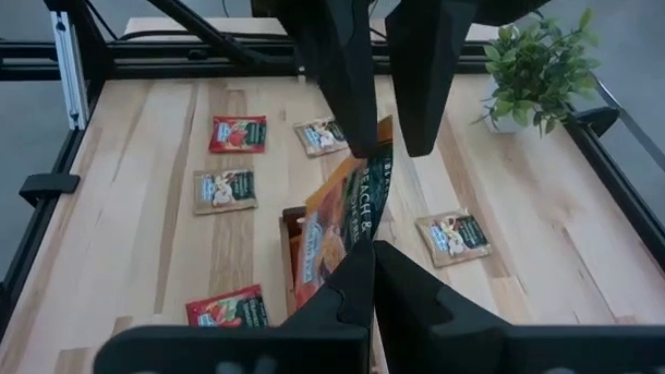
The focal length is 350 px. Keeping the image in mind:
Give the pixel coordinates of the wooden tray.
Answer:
[297, 238]

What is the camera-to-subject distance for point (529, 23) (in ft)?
1.542

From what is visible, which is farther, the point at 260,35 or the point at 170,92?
the point at 260,35

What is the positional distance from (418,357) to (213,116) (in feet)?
1.707

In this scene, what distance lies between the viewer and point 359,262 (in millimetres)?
87

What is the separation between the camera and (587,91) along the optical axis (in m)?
0.450

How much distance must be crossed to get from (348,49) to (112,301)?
0.371 metres

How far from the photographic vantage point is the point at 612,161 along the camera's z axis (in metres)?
0.494

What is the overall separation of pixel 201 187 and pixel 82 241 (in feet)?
0.459

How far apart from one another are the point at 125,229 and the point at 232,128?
19.2cm

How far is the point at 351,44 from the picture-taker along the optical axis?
0.119 meters

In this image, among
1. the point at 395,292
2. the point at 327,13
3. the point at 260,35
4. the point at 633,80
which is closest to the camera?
the point at 395,292

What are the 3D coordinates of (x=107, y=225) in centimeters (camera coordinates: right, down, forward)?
(-26.1, 4.4, 41.2)

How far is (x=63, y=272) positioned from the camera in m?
0.377

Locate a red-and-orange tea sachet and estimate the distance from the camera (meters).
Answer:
(353,205), 0.134 meters

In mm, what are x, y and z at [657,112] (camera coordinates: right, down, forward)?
(1834, -418, 1957)

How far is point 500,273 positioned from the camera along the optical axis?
1.331 feet

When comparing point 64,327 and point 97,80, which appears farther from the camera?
point 97,80

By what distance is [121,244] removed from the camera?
39.9 cm
